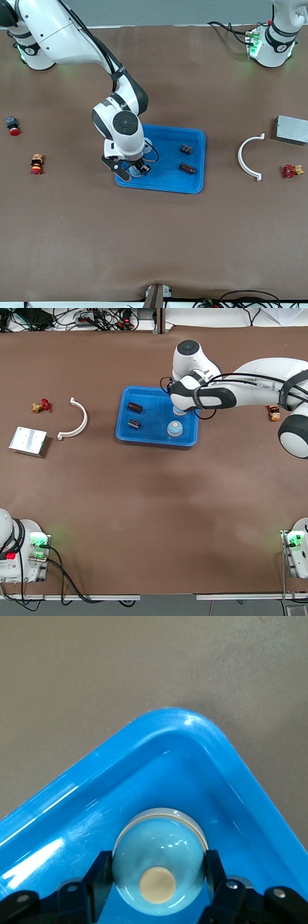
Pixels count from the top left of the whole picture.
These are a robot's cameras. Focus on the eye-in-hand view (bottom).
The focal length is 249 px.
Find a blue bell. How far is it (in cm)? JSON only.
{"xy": [158, 850], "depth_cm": 13.7}
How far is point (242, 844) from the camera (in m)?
0.172
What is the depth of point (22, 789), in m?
0.176
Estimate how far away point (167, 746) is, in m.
0.157
